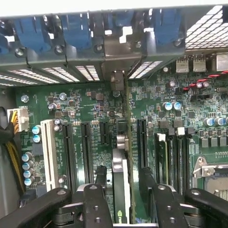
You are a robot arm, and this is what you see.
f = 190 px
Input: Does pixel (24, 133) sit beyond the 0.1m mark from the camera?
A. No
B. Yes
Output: B. Yes
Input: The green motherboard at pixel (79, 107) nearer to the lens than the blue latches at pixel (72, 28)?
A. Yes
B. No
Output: B. No
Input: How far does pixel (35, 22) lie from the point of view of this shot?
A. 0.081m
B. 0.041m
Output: A. 0.081m
